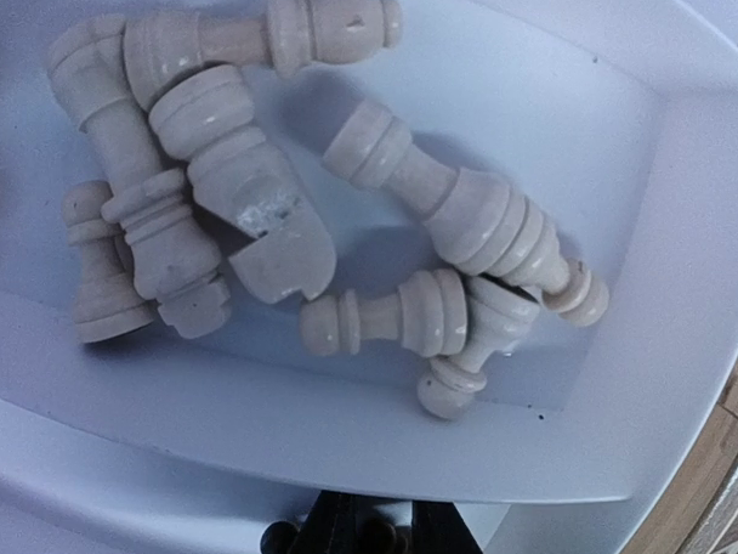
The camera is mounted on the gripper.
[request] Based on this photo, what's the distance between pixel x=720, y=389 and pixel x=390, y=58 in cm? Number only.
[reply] 8
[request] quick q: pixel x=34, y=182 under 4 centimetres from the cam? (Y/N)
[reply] N.
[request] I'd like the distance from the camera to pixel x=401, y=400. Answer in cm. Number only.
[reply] 8
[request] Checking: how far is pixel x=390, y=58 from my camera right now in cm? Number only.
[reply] 7
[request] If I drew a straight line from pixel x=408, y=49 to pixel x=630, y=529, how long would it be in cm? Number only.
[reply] 10
